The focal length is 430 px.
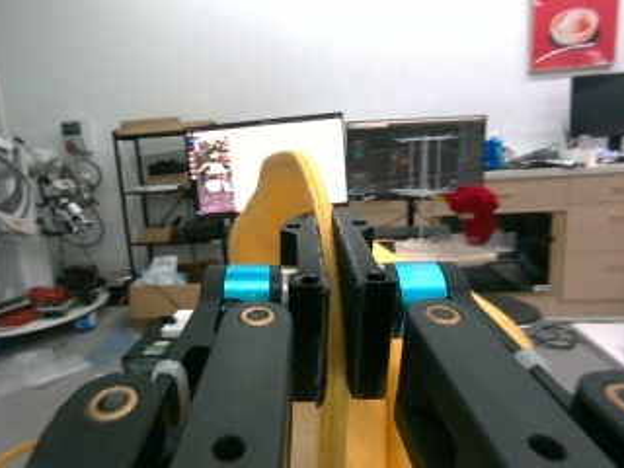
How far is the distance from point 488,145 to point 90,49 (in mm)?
2789

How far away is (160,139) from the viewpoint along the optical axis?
3111mm

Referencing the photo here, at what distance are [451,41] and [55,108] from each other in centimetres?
287.1

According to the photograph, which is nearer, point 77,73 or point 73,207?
point 73,207

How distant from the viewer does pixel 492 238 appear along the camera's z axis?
4.914ft

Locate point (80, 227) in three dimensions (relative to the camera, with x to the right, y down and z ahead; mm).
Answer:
(-1540, -46, 2703)

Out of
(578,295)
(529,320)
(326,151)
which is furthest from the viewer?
(578,295)

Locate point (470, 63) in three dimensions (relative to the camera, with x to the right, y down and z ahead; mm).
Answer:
(1026, -1112, 2831)

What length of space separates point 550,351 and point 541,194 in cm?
84.0

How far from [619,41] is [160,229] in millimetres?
3212

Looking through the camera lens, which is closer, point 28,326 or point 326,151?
point 326,151

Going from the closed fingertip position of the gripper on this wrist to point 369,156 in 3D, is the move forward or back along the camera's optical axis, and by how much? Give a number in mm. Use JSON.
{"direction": "forward", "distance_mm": 1653}

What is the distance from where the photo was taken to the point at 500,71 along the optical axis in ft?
9.30

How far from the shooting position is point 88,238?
3.17 metres

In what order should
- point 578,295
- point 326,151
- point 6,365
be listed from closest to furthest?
point 326,151
point 6,365
point 578,295

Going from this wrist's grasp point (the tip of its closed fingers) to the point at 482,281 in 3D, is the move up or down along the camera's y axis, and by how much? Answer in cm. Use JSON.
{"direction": "down", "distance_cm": 27.7}

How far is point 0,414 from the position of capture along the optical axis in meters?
1.72

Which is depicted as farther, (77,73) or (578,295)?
(77,73)

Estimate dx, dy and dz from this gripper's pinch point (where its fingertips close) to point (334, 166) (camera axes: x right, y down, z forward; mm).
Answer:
(84, -270, 1560)

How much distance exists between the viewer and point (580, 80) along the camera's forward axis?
2627 mm

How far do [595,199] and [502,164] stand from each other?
501mm

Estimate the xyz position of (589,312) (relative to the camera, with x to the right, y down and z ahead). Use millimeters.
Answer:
(1552, 443, 2493)

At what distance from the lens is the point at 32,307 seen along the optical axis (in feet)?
8.07

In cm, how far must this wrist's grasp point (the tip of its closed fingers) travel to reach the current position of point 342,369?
3.4

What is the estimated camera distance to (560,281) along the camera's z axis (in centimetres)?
248.6

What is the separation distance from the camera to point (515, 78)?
283.7 cm

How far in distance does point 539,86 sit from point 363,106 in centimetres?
111.7
